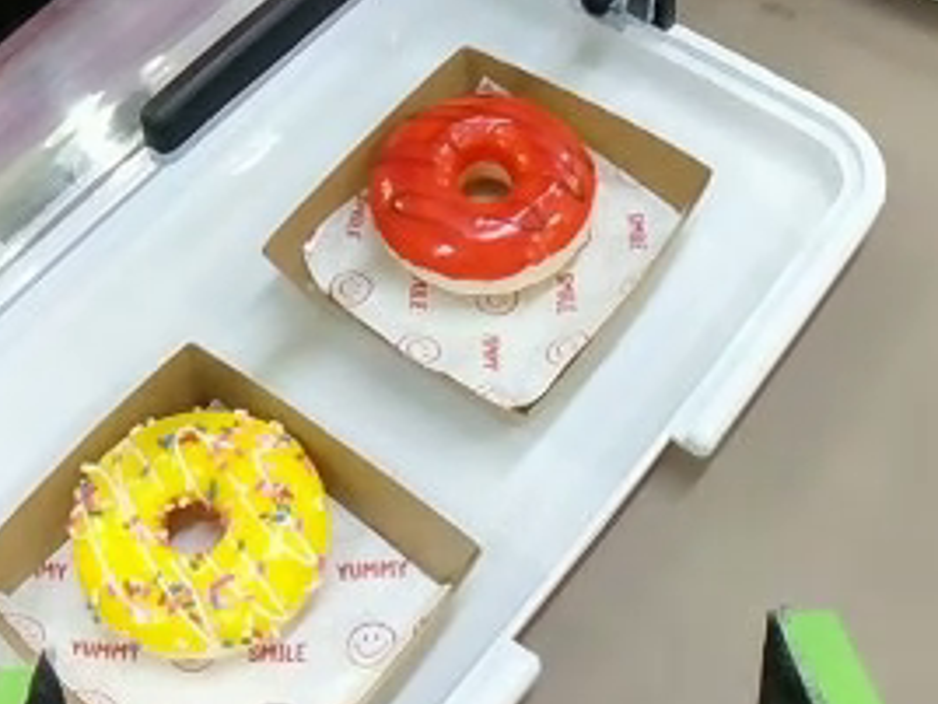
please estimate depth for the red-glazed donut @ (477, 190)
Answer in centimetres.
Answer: Its depth is about 52 cm.
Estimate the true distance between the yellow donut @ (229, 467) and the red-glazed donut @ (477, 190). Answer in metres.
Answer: Best guess: 0.16 m.
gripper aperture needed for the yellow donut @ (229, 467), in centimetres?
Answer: Roughly 9 cm.
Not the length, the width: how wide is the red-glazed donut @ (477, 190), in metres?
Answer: About 0.09 m.
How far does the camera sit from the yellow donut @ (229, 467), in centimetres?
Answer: 44 cm or so.
